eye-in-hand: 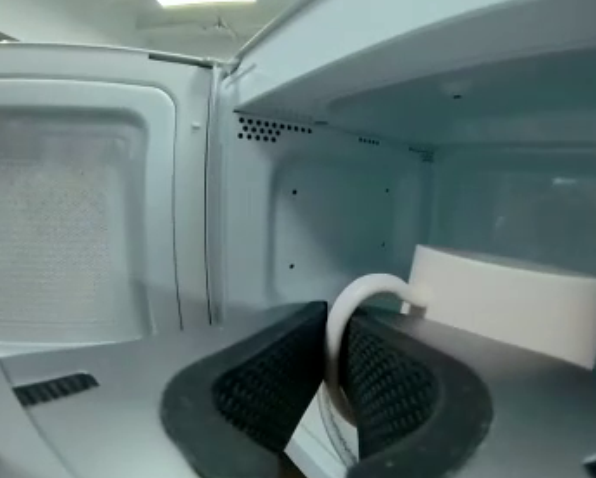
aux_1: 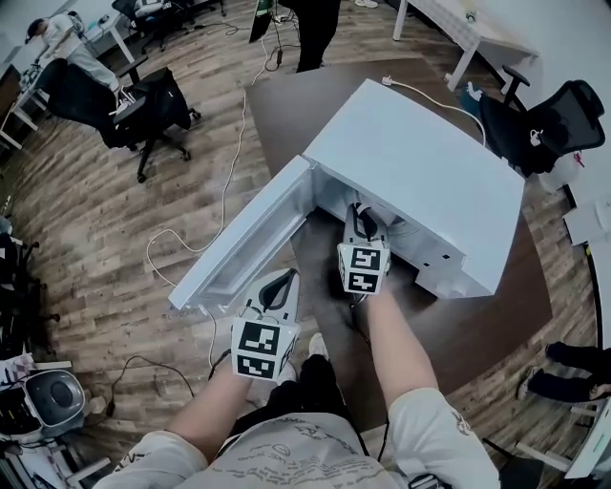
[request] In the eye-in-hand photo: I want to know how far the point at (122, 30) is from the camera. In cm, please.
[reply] 293.2 cm
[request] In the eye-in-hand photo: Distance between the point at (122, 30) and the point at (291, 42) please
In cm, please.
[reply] 498.6 cm
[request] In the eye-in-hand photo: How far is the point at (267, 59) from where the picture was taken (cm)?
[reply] 11.1 cm
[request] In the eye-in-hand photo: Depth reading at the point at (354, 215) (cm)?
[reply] 24.3 cm
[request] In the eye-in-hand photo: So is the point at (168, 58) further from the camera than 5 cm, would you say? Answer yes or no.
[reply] yes
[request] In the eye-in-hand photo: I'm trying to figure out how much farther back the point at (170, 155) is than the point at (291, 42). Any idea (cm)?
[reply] 5.8 cm
